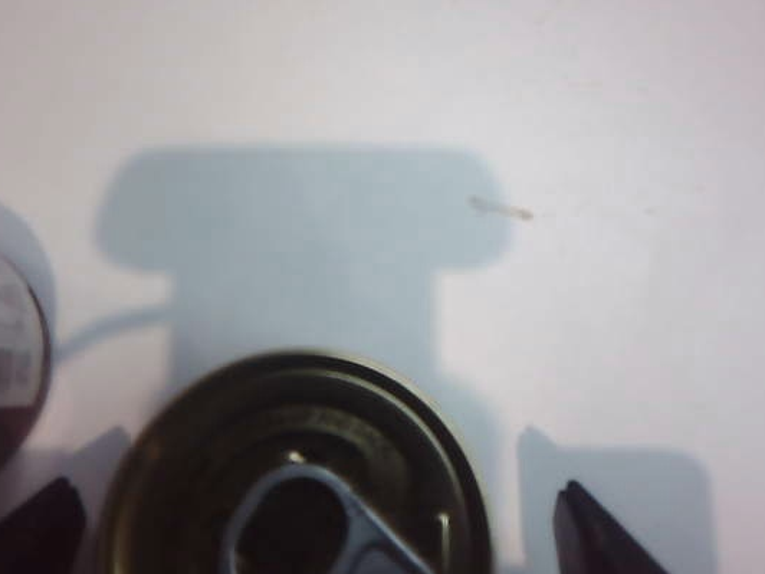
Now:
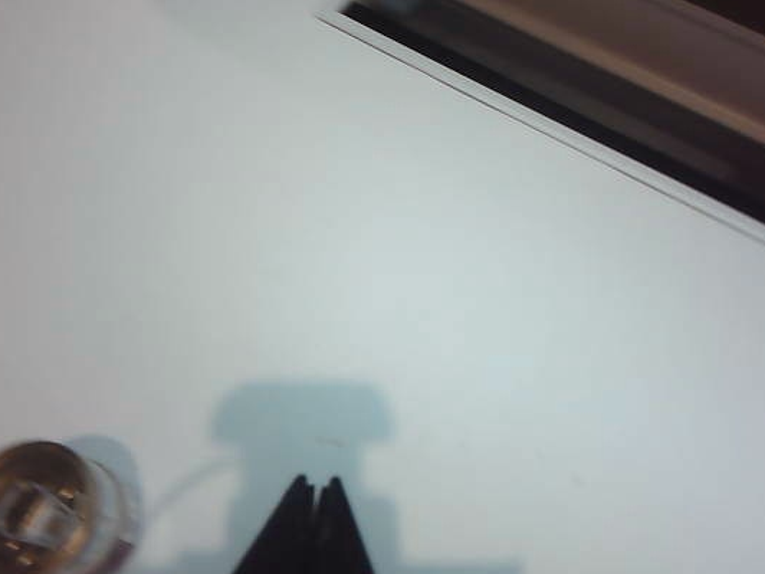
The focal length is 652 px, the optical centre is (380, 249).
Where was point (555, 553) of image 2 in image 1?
out of view
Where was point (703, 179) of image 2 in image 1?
out of view
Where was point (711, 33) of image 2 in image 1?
out of view
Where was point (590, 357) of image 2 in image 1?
out of view
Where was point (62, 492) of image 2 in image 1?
out of view
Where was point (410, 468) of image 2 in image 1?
[663, 257]
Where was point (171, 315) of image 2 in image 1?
out of view
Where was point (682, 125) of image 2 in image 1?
out of view
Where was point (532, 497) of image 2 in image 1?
out of view
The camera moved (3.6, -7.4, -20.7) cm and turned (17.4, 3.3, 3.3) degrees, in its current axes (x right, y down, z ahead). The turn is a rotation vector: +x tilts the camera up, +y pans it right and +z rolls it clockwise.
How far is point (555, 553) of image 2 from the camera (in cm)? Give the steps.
In image 1: out of view, so can't triangulate
Depth by eye ≈ 32.2 cm
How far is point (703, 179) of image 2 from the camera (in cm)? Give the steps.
In image 1: out of view, so can't triangulate
Depth by eye ≈ 44.0 cm
